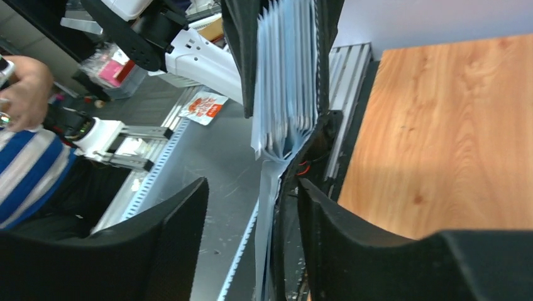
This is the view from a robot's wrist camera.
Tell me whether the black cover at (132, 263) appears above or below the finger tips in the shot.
Below.
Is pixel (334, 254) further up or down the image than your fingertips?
Down.
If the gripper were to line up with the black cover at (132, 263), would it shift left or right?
Left.
